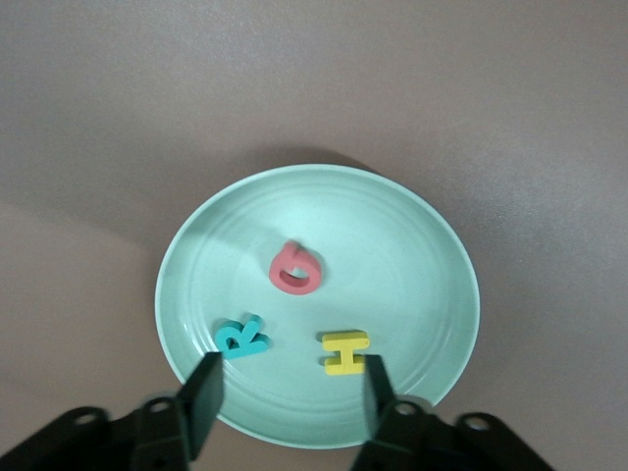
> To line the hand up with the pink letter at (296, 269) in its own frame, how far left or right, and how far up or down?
Shift 0.3 cm to the left and 3.6 cm up.
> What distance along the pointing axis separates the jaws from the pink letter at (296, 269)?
The pink letter at (296, 269) is 8.6 cm ahead.
